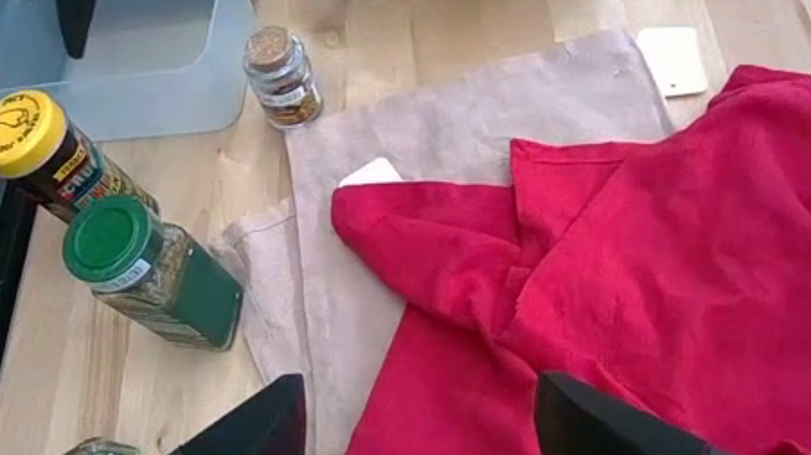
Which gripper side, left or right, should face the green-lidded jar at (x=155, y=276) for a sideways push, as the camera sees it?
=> left
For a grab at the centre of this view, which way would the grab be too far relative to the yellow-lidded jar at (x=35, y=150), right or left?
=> right
